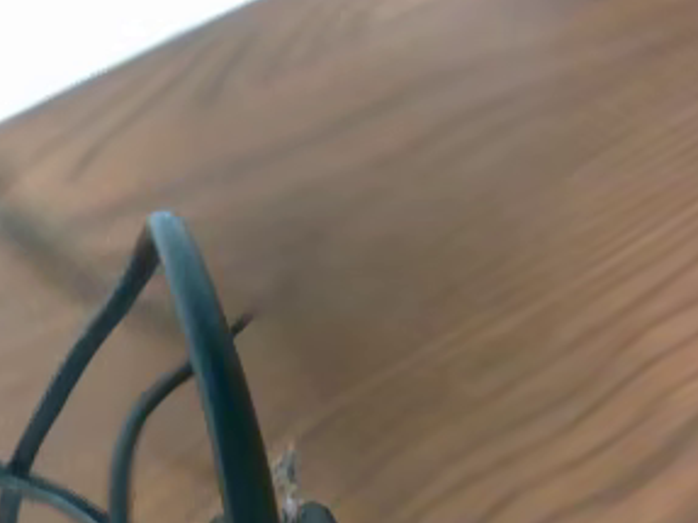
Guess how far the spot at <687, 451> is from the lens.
11.9 in

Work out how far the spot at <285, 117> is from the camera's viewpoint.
15.6 in

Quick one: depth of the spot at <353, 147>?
15.1 in

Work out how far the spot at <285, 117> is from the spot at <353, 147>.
1.5 in

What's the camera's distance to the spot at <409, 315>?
13.2 in

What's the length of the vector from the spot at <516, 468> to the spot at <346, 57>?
8.8 in

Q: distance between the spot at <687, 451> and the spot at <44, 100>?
13.5 in

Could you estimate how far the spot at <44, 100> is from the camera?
16.1 in

